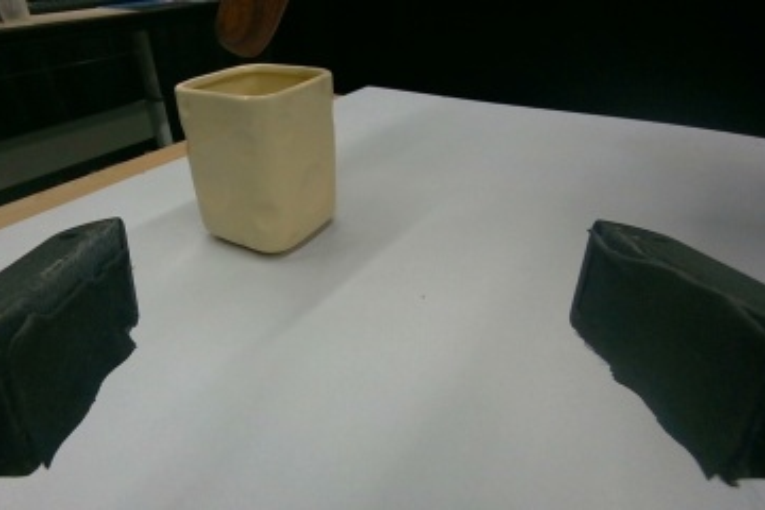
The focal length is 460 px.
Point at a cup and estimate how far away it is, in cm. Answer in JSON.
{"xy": [258, 154], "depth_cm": 27.2}
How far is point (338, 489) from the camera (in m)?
0.175
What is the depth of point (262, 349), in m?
0.242
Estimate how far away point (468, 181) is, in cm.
40.3
